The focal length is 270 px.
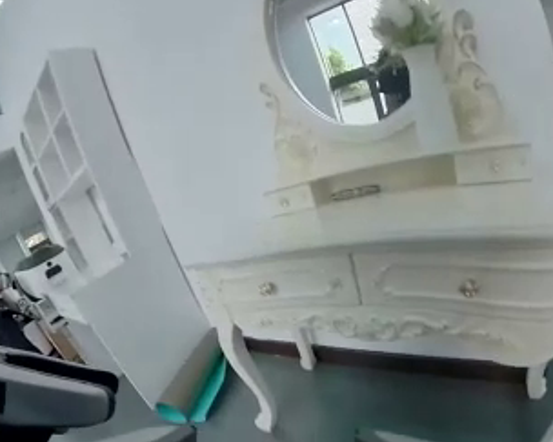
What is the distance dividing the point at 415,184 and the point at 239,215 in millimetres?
652

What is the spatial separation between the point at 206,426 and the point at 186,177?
1.117 meters

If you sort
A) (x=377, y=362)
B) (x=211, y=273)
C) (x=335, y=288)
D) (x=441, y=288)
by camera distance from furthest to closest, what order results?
1. (x=377, y=362)
2. (x=211, y=273)
3. (x=335, y=288)
4. (x=441, y=288)

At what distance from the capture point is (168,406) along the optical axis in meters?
1.032

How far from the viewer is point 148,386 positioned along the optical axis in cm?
114.5

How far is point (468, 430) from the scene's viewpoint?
1.988 feet

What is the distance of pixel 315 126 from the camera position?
2.707 feet

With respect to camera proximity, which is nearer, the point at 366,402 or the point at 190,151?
the point at 366,402

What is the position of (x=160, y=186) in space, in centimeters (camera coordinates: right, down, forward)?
(-54.7, -18.1, 129.5)

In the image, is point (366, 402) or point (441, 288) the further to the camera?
point (366, 402)

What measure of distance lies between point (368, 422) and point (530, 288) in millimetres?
796

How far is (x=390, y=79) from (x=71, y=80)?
134.5cm

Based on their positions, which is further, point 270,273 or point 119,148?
point 119,148

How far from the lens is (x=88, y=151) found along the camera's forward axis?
1.164 metres

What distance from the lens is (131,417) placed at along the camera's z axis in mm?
1152

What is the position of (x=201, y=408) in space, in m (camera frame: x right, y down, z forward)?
(-0.369, 0.864, 1.060)

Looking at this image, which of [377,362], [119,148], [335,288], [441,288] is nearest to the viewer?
[441,288]

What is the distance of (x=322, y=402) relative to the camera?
939mm

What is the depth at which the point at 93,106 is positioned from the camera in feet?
3.941

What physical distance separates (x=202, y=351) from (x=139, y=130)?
118.9cm

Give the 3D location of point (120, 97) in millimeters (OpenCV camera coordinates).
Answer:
(-729, -629, 1241)

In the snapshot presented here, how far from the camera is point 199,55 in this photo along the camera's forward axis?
949 mm

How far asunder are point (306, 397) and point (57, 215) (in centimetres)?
201.7
